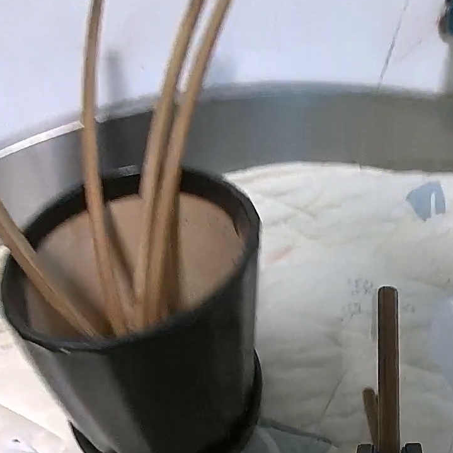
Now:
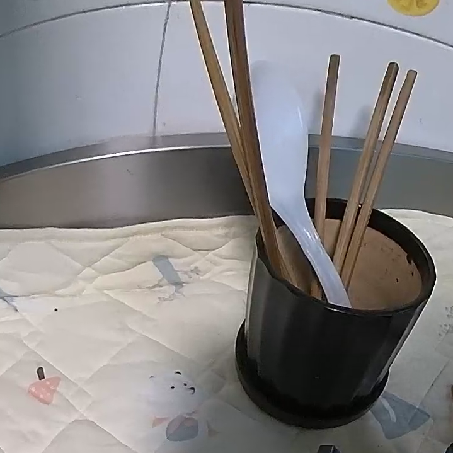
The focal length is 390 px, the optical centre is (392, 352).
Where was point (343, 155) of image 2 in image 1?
hidden
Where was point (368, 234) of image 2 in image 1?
[185, 207]
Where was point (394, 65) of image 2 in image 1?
out of view
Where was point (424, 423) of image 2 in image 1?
out of view
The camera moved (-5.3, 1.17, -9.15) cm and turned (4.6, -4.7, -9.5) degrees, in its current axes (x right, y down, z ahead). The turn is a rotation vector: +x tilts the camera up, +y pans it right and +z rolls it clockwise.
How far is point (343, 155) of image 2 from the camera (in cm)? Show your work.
In image 1: hidden, so can't triangulate
Depth ≈ 28.7 cm
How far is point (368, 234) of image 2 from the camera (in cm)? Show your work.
In image 1: (185, 207)
Lens distortion: too large to triangulate
Depth ≈ 24.8 cm
